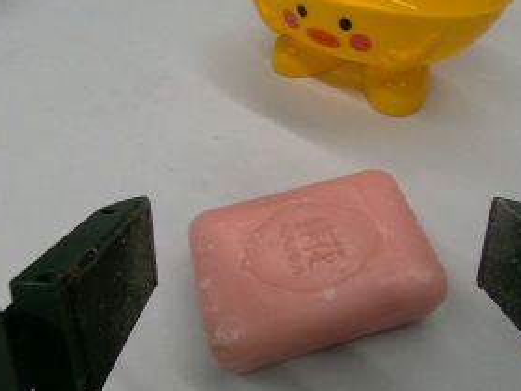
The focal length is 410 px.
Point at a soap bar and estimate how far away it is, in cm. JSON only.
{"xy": [319, 270], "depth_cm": 12.4}
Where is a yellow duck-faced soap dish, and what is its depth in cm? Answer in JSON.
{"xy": [387, 25], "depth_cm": 15.8}
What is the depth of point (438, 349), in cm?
13.7
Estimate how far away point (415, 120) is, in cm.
19.9
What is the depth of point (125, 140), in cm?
20.3
